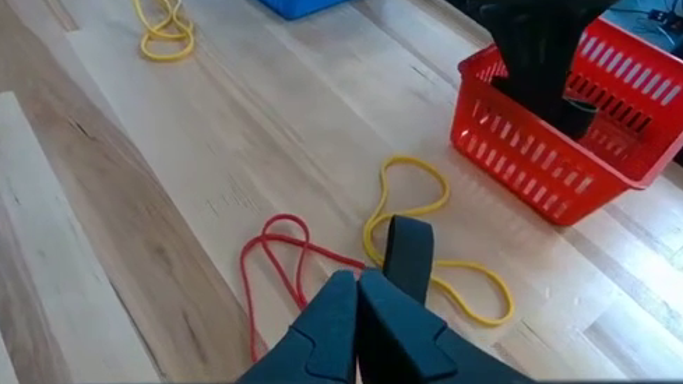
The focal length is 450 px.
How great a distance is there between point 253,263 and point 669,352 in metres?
0.213

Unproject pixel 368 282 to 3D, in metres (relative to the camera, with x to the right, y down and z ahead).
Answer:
(0.005, 0.019, 0.093)

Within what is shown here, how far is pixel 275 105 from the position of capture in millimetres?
294

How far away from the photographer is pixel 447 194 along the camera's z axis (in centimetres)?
26.9

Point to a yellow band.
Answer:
(442, 274)

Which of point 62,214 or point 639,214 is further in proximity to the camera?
point 639,214

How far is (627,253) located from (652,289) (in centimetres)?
2.4

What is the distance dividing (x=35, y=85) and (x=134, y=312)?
0.167m

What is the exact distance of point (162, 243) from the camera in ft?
0.696

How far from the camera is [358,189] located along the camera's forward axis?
0.261 m

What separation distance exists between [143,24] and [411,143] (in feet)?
0.690

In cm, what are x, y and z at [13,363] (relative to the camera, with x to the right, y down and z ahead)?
(-12.7, 6.7, 16.5)

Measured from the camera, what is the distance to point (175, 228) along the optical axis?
0.219m

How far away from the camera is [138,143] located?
25.1 cm

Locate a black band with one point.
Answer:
(409, 250)

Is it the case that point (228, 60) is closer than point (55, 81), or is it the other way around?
point (55, 81)

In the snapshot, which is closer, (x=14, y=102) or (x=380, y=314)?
(x=380, y=314)

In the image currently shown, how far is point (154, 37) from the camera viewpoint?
0.316 metres

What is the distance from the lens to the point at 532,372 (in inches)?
8.22

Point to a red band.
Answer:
[281,260]
